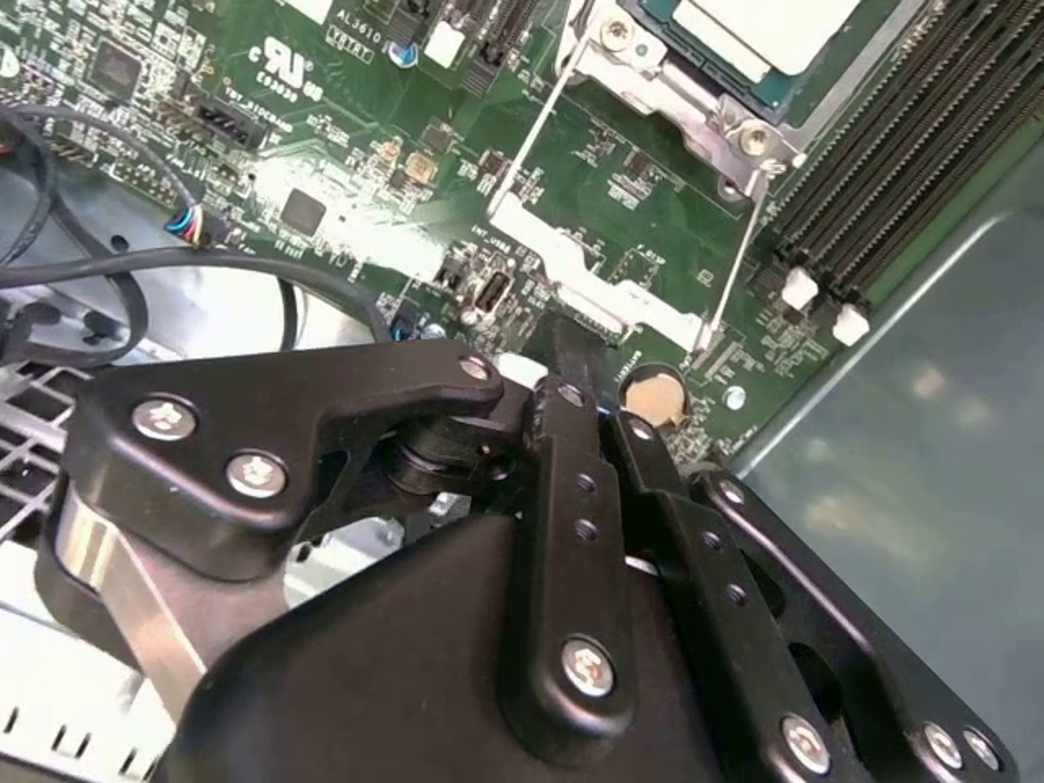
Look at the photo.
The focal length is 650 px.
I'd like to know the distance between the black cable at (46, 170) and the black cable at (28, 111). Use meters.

About 0.016 m.

